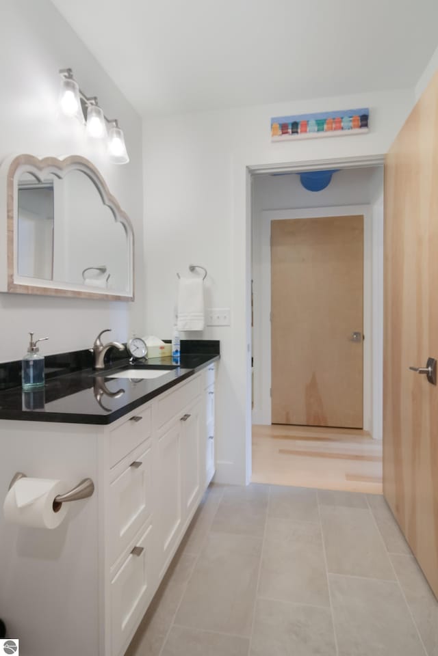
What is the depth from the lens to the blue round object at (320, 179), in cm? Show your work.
Edge pixels: (299, 176), (336, 172)
Physical size across the view ≈ 32.5 cm
Size in the image = sqrt((336 - 299)^2 + (176 - 172)^2) = 37 px
Focal length ≈ 380 px
Distance = focal length * physical size / size in the image = 380 * 32.5 / 37 = 333.8 cm
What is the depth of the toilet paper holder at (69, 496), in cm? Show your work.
Edge pixels: (9, 485), (93, 492)
Physical size across the view ≈ 21.9 cm
Size in the image = sqrt((93 - 9)^2 + (492 - 485)^2) = 84 px
Distance = focal length * physical size / size in the image = 380 * 21.9 / 84 = 99.1 cm
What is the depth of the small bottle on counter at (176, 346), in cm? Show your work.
Edge pixels: (176, 325), (176, 365)
Physical size across the view ≈ 23.4 cm
Size in the image = 365 - 325 = 40 px
Distance = focal length * physical size / size in the image = 380 * 23.4 / 40 = 222.3 cm
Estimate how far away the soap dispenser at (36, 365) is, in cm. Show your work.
Edge pixels: (31, 332), (28, 391)
Physical size across the view ≈ 21.3 cm
Size in the image = sqrt((31 - 28)^2 + (391 - 332)^2) = 59 px
Distance = focal length * physical size / size in the image = 380 * 21.3 / 59 = 137.2 cm
